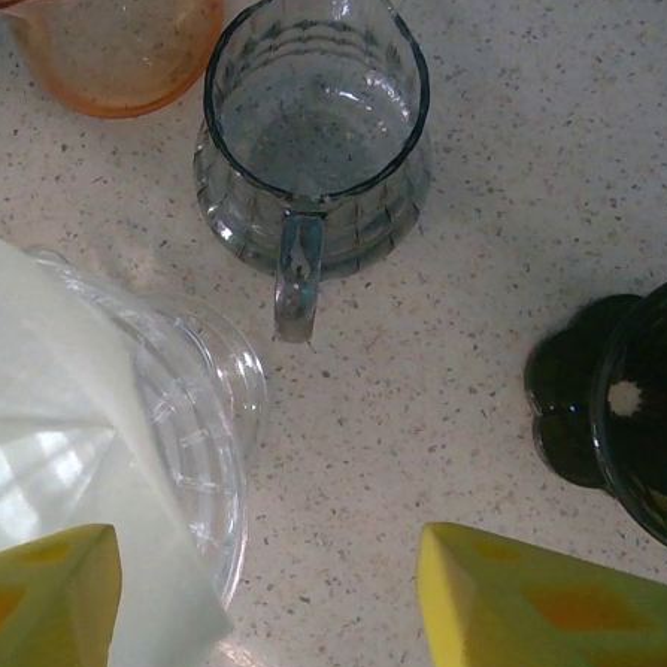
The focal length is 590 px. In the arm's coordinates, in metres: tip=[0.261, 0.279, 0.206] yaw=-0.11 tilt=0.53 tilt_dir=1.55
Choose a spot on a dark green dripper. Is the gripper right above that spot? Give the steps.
Dark green dripper: pixel (660, 421)
Going straight down, the gripper lands at: (287, 433)
Gap right in the picture ≈ 0.172 m
Gap up in the picture ≈ 0.006 m
Picture right, in the arm's axes = (cos(yaw), sin(yaw)) = (cos(-0.11), sin(-0.11)) = (0.994, -0.110)
Picture up, in the arm's axes = (-sin(yaw), cos(yaw)) = (0.110, 0.994)
Move = gap right × picture right + gap up × picture up = 0.172 × (0.994, -0.110) + 0.006 × (0.110, 0.994) = (0.172, -0.013) m
New position = tip + move = (0.261, 0.279) + (0.172, -0.013) = (0.433, 0.266) m
Length of the move = √(0.172² + (-0.013)²) = 0.172 m
Lined up (within 0.02 m)? 0.172 ≥ 0.02, so no
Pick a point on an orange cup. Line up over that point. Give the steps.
Orange cup: pixel (109, 33)
Going straight down, the gripper lands at: (287, 433)
Gap right in the picture ≈ -0.089 m
Gap up in the picture ≈ 0.206 m
Picture right, in the arm's axes = (cos(yaw), sin(yaw)) = (cos(-0.11), sin(-0.11)) = (0.994, -0.110)
Picture up, in the arm's axes = (-sin(yaw), cos(yaw)) = (0.110, 0.994)
Move = gap right × picture right + gap up × picture up = -0.089 × (0.994, -0.110) + 0.206 × (0.110, 0.994) = (-0.066, 0.215) m
New position = tip + move = (0.261, 0.279) + (-0.066, 0.215) = (0.195, 0.494) m
Length of the move = √((-0.066)² + 0.215²) = 0.225 m
Already lined up (within 0.02 m)? 0.225 ≥ 0.02, so no
